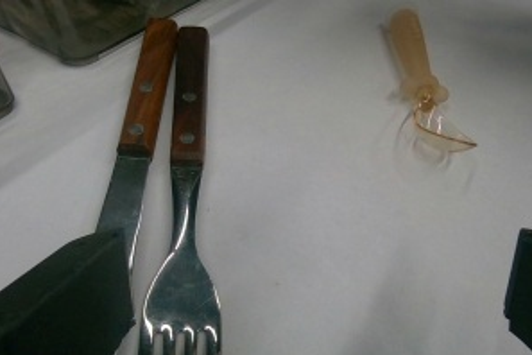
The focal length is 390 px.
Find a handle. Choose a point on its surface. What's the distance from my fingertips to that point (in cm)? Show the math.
Where the fingertips would meet: pixel (316, 240), depth ≈ 11.4 cm
Handle: pixel (137, 146), depth ≈ 15.3 cm
Forward = object depth - fingertip depth = 15.3 - 11.4 = 3.9 cm
Right of the fingertips ≈ -6.7 cm
Down from the fingertips ≈ -3.5 cm
Total distance = √(forward² + right² + down²) = √(3.9² + (-6.7)² + (-3.5)²) = 8.5 cm
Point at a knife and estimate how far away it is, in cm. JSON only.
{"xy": [122, 201], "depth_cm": 14.1}
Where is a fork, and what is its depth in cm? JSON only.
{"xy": [181, 303], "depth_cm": 12.4}
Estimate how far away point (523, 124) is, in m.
0.213
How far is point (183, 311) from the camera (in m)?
0.123
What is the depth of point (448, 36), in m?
0.264
